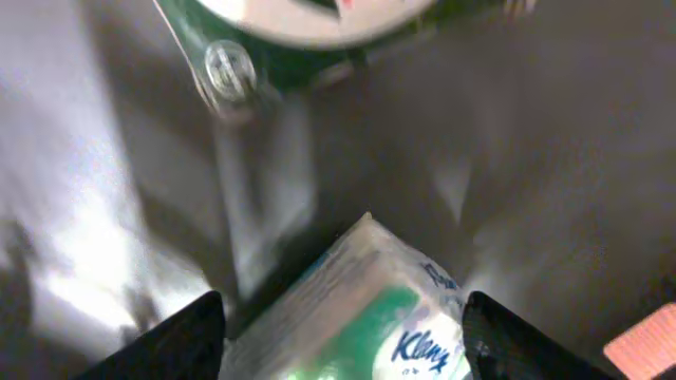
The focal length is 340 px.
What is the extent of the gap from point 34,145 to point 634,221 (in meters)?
0.176

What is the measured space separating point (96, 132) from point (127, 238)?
29 mm

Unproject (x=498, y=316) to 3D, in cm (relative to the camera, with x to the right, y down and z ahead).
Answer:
(3.5, 2.8, 7.7)

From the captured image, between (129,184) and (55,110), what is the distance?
0.022m

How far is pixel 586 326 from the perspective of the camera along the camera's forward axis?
13.0 centimetres

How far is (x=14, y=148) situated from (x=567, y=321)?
0.179m

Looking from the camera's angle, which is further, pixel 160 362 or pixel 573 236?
pixel 573 236

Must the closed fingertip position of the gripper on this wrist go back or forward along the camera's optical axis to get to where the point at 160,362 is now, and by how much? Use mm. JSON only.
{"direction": "back", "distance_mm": 32}

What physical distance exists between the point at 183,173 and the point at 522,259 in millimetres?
108

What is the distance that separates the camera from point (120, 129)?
0.082m

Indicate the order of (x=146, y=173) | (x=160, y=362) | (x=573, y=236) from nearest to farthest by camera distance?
1. (x=160, y=362)
2. (x=146, y=173)
3. (x=573, y=236)

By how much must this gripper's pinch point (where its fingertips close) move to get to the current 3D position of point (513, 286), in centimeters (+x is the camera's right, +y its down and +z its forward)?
(6.1, 0.0, 2.3)

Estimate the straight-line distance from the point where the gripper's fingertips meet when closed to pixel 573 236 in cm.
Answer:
8.3

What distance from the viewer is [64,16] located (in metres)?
0.072

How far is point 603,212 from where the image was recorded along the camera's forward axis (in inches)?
4.39

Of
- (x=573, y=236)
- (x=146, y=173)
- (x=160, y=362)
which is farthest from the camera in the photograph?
(x=573, y=236)

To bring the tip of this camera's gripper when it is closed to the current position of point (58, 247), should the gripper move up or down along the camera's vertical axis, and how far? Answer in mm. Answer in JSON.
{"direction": "up", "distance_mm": 18}

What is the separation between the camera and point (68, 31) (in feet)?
0.240

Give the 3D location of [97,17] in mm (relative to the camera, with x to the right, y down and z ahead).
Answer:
(-53, -38, 73)

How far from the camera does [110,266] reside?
0.311 feet

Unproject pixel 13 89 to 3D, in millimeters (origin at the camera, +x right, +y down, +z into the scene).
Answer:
(-73, -22, 75)

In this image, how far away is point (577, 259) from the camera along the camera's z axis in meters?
0.117

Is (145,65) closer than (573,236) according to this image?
Yes

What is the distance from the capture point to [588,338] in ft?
0.433

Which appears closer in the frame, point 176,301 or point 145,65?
point 145,65

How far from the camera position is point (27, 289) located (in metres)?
0.094

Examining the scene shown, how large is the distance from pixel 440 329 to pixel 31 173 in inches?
4.15
